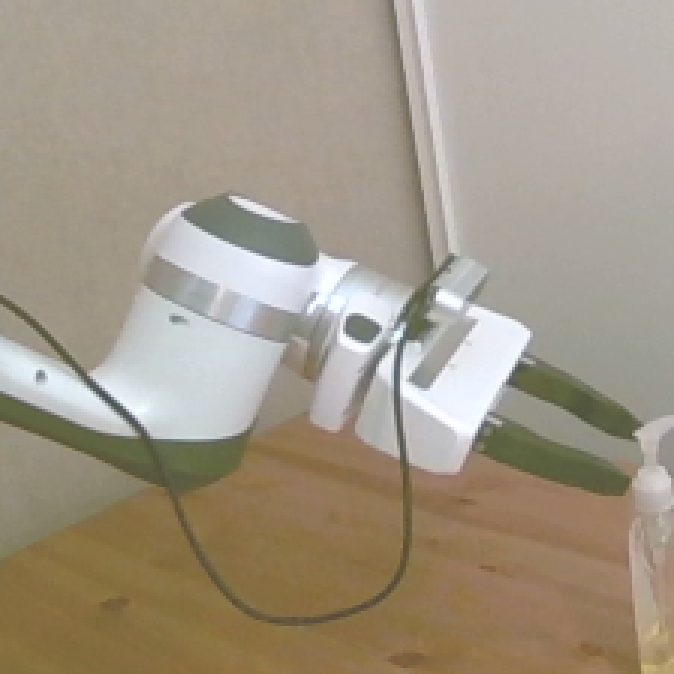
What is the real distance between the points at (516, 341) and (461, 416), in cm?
13.9
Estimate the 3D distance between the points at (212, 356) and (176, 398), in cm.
3.2
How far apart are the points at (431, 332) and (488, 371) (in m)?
0.053
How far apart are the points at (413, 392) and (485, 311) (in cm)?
16.3
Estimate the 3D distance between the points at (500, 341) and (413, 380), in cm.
10.9
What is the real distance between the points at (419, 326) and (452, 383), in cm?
5.3
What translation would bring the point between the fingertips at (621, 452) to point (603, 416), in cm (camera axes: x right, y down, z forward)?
-0.9, -1.9, 3.9
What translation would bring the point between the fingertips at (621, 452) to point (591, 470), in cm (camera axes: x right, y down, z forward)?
-2.3, 0.4, -4.7
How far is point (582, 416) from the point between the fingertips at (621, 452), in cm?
5.3
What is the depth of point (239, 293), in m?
0.698
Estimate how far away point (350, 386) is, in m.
0.737
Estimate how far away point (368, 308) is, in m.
0.778
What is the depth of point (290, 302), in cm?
72.2
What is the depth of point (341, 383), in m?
0.737
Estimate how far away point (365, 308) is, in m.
0.777
